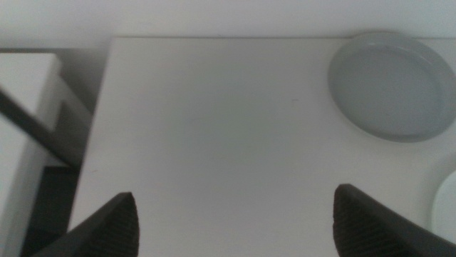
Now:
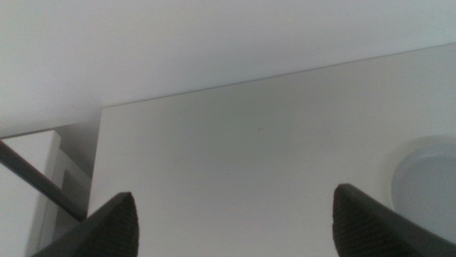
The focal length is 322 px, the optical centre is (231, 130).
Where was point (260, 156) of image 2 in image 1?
[291, 135]
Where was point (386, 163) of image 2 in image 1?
[436, 173]
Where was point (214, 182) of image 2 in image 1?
[234, 156]
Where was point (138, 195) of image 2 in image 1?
[145, 153]
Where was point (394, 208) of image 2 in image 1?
[435, 229]
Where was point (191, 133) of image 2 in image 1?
[214, 90]
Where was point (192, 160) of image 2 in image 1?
[212, 124]
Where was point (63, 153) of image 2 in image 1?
[61, 82]
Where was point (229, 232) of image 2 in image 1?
[243, 218]
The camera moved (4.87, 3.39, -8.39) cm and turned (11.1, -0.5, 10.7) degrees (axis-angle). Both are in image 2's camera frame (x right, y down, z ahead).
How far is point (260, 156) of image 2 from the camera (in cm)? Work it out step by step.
Same point in image 1: (291, 135)
Lens distortion: small
With the camera's turn undone = (291, 135) rotated by (-11.1, 0.5, -10.7) degrees = (301, 186)
Disparity in x = 301 - 260 = 41 px
Pixels from centre = 301 - 231 = 70 px
Depth = (focal length * move right - pixels from centre * move ahead) / disparity = (322 * 4.87 - 70 * (-8.39)) / 41 = (1568.14 - (-587.3)) / 41 = 2155.44 / 41 = 52.6 cm
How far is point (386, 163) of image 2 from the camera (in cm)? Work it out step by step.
Same point in image 1: (436, 173)
Lens distortion: small
With the camera's turn undone = (436, 173) rotated by (-11.1, 0.5, -10.7) degrees = (458, 197)
Disparity in x = 458 - 386 = 72 px
Pixels from centre = 458 - 231 = 227 px
Depth = (focal length * move right - pixels from centre * move ahead) / disparity = (322 * 4.87 - 227 * (-8.39)) / 72 = (1568.14 - (-1904.53)) / 72 = 3472.67 / 72 = 48.2 cm
